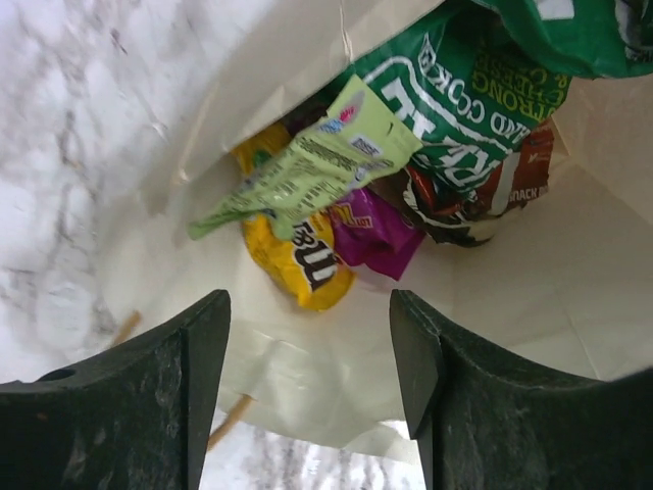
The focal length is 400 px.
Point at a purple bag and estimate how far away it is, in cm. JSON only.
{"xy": [380, 237], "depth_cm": 25.0}
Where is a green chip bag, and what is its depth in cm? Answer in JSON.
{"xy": [459, 97], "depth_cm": 20.5}
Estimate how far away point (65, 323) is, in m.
0.210
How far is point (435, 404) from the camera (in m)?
0.092
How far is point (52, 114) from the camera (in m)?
0.214
